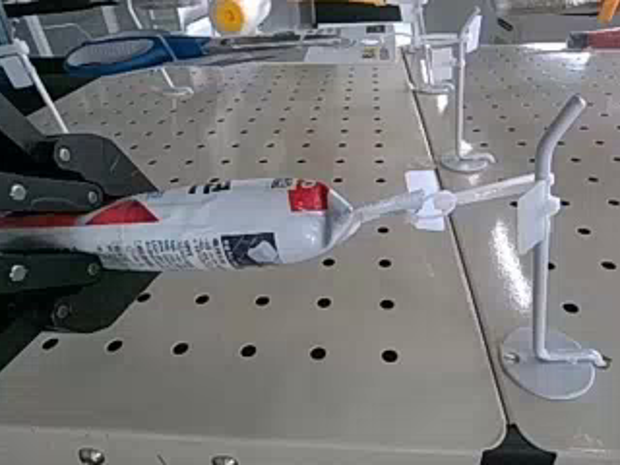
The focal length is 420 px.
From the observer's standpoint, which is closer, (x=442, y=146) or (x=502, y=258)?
(x=502, y=258)

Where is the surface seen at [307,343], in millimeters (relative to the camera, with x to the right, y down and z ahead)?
(-1, 59, 223)

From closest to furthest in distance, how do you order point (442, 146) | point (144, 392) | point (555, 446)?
point (555, 446) → point (144, 392) → point (442, 146)

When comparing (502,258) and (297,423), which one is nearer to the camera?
(297,423)

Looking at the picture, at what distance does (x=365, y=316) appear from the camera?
0.23 meters

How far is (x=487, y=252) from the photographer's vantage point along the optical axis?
0.885 feet

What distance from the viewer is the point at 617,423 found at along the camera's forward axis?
17.1 centimetres

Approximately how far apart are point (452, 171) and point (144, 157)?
298mm

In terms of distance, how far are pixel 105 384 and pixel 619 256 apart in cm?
30.7

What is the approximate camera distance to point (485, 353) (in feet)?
0.68

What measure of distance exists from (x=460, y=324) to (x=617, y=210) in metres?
0.17

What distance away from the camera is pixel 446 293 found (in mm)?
243

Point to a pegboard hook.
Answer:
(541, 241)

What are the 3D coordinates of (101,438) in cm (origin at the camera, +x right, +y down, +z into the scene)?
(-9.1, 9.1, 18.8)

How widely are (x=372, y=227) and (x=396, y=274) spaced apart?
2.02 inches

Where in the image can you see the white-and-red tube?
(214, 225)

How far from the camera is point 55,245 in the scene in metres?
0.12

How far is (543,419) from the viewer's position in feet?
0.57

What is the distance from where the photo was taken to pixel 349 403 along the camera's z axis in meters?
0.19
